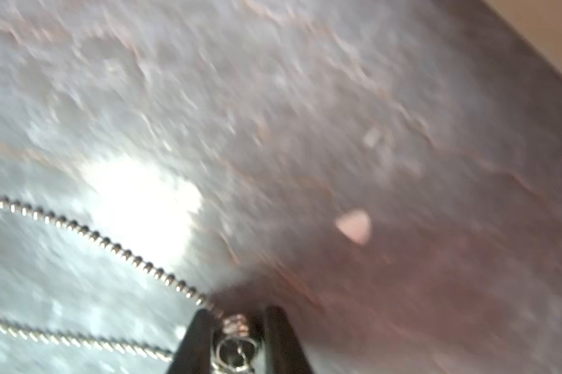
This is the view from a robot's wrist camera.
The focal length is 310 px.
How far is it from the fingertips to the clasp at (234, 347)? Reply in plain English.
Around 0.6 centimeters, I'd say.
